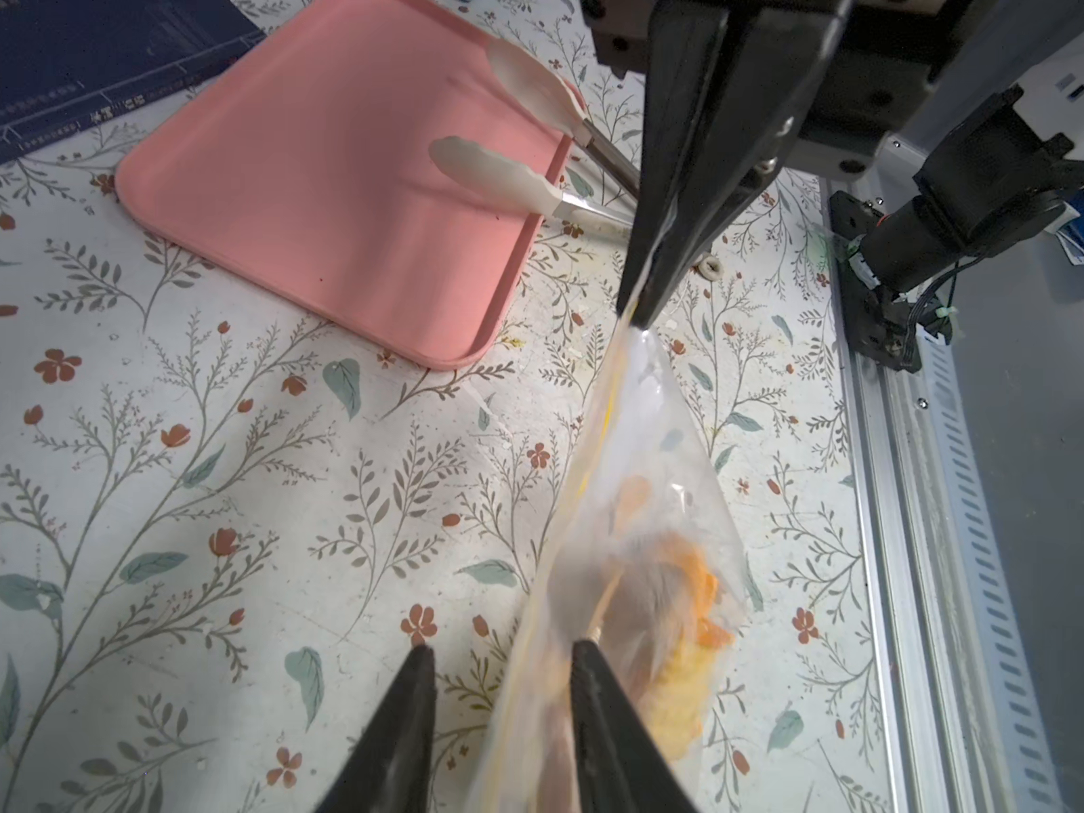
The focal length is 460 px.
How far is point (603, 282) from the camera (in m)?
0.334
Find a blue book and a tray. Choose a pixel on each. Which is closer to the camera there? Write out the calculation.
Blue book: at (24, 72), depth ≈ 25.1 cm
Tray: at (286, 176), depth ≈ 28.5 cm
Comparison: 25.1 < 28.5
Closer: blue book
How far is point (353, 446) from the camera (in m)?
0.233
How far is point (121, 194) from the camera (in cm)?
23.8
